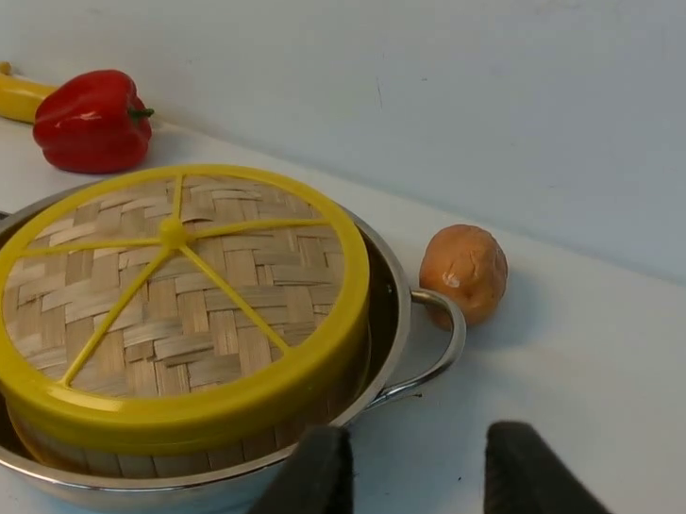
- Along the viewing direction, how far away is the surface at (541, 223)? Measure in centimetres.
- About 67.6 centimetres
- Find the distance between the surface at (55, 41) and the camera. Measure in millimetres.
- About 831 millimetres
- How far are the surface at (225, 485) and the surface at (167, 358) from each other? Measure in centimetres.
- About 7.2 centimetres
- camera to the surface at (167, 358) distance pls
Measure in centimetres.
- About 44.9 centimetres
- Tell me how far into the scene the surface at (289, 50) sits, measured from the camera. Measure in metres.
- About 0.704 metres
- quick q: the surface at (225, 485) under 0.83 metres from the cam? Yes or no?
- Yes
